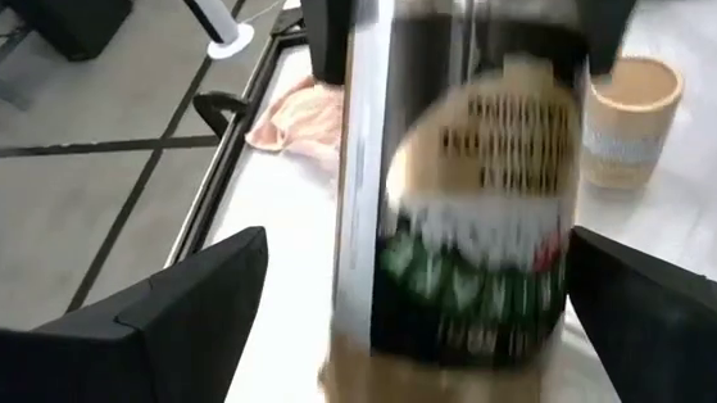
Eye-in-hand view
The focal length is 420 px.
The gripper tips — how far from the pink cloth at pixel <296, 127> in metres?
0.367

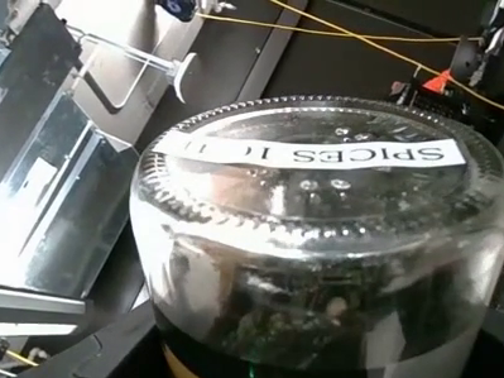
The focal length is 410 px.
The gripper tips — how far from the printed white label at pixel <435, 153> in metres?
0.051

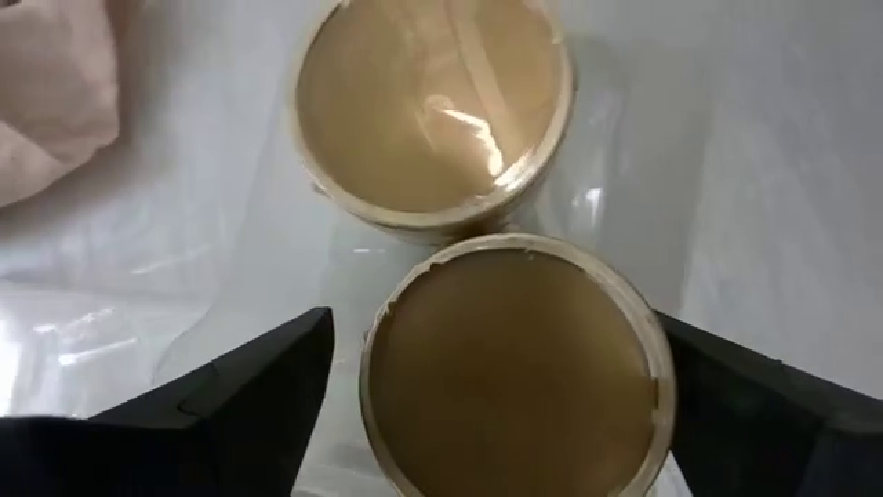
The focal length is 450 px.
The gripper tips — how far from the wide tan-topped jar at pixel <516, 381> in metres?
0.027

